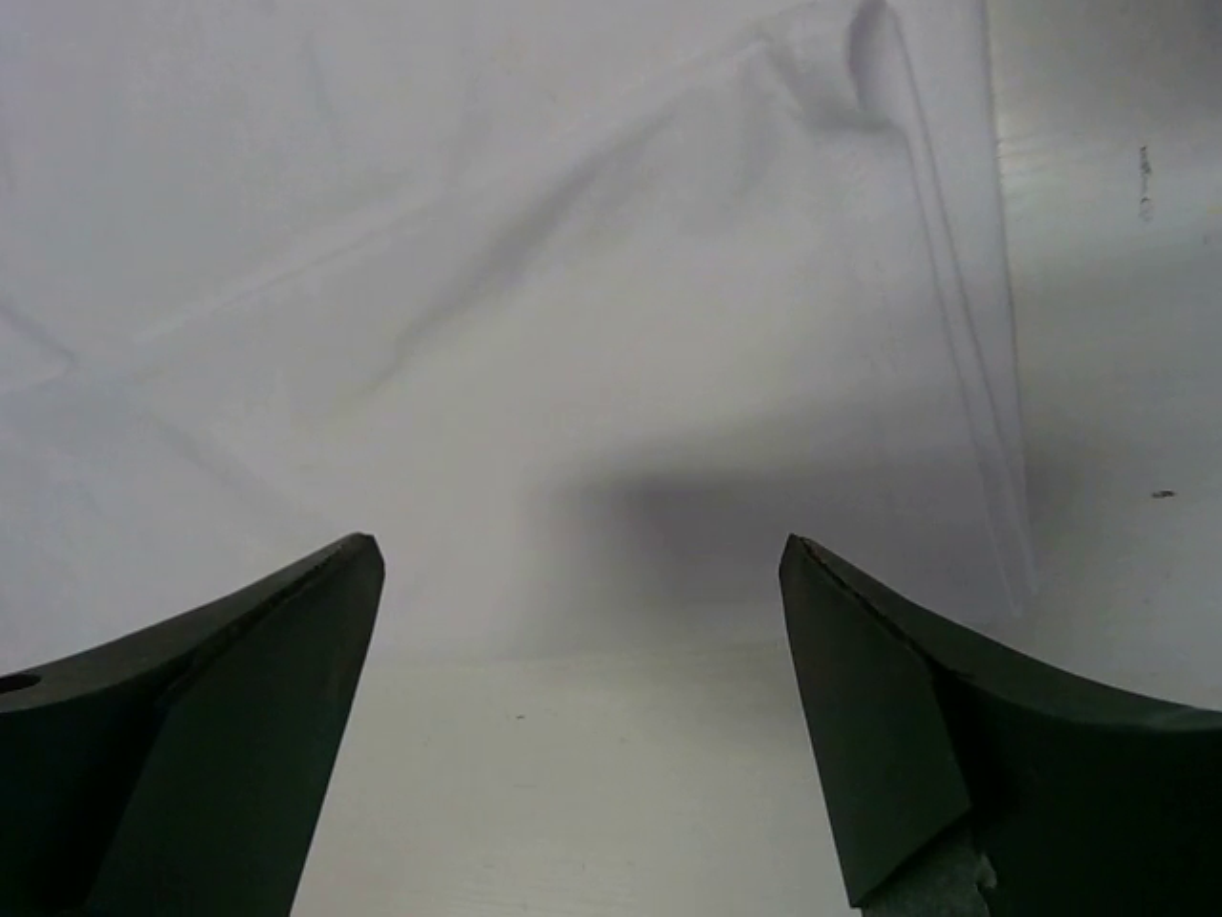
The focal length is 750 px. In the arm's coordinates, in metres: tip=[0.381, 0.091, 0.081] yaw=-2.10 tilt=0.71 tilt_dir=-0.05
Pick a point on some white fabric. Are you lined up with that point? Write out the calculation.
White fabric: pixel (583, 304)
Where the gripper would land, going straight down: (676, 470)
Gap right in the image ≈ -0.027 m
Gap up in the image ≈ 0.044 m
Image right, in the arm's axes = (cos(yaw), sin(yaw)) = (cos(-2.10), sin(-2.10)) = (-0.505, -0.863)
Image up, in the arm's axes = (-sin(yaw), cos(yaw)) = (0.863, -0.505)
Move = gap right × image right + gap up × image up = -0.027 × (-0.505, -0.863) + 0.044 × (0.863, -0.505) = (0.052, 0.001) m
New position = tip + move = (0.381, 0.091) + (0.052, 0.001) = (0.433, 0.092) m
Length of the move = √(0.052² + 0.001²) = 0.052 m
Lined up (within 0.02 m)? 0.052 ≥ 0.02, so no
